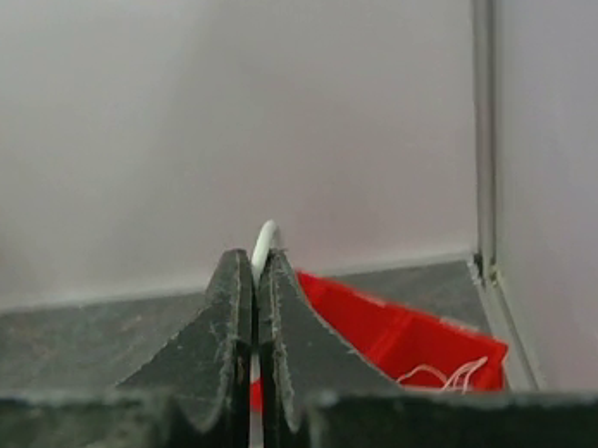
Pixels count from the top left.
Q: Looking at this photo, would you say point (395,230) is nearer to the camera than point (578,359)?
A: nope
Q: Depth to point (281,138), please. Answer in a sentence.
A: Point (281,138) appears at a camera distance of 91.3cm.
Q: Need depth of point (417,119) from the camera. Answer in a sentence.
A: From where the picture was taken, point (417,119) is about 90.1cm away.
